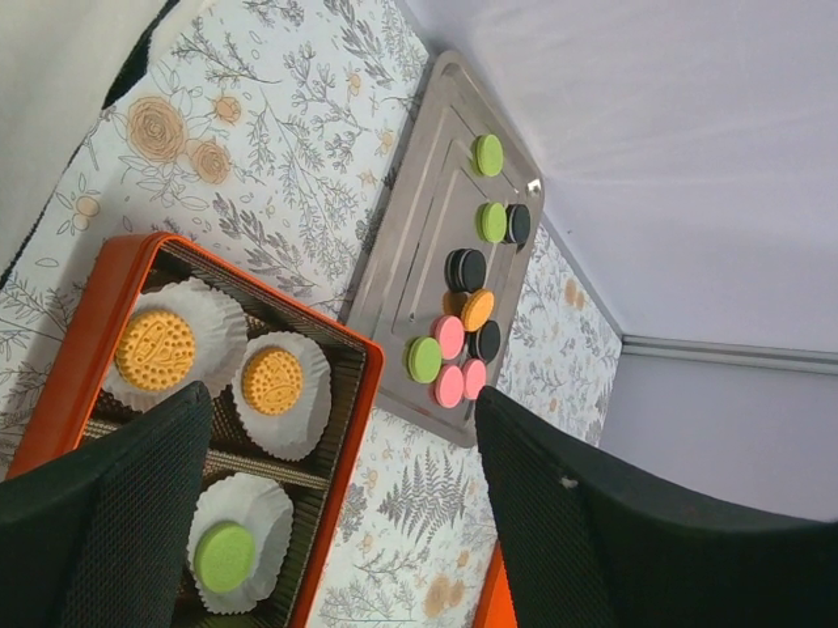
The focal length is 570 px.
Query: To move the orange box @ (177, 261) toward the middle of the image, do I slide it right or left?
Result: right
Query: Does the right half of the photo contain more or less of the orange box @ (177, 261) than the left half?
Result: less
